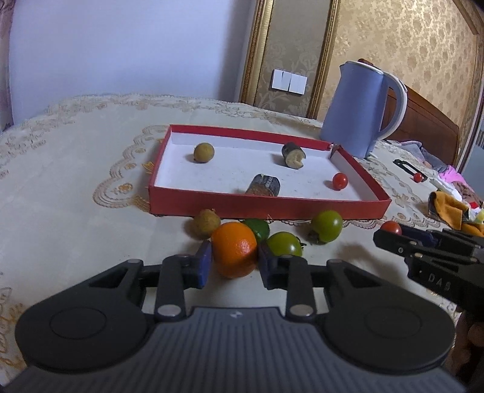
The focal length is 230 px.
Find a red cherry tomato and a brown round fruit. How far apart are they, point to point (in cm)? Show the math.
Red cherry tomato: at (339, 180), depth ~ 32.8 cm
Brown round fruit: at (203, 153), depth ~ 31.7 cm
Offset across the image ~ 21.2 cm
Depth offset = 32.8 - 31.7 = 1.1 cm
Straight-line distance = sqrt(offset across the image**2 + depth offset**2) = sqrt(21.2**2 + 1.1**2) = 21.2 cm
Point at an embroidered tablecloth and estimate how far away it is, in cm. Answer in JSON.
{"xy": [76, 169], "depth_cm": 26.2}
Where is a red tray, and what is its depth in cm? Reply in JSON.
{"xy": [266, 209], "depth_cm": 23.5}
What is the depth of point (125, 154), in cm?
31.9
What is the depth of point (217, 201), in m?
0.22
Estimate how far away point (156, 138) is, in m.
0.39
